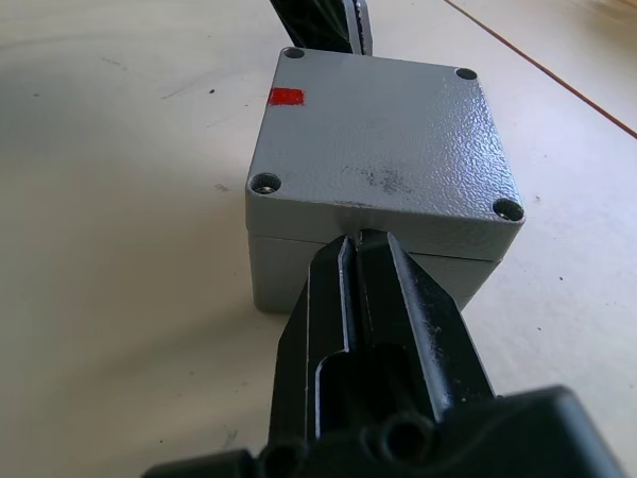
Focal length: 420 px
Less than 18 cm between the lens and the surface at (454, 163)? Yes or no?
Yes
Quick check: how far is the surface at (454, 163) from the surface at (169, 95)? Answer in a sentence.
From the surface at (454, 163) to the surface at (169, 95) it is 17 cm.
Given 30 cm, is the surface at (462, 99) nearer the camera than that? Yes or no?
Yes
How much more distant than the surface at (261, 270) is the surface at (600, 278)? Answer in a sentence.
The depth gap between the surface at (261, 270) and the farther surface at (600, 278) is 4 cm.
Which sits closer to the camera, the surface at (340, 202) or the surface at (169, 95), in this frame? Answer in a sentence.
Checking the surface at (340, 202) against the surface at (169, 95), the one with less depth is the surface at (340, 202).
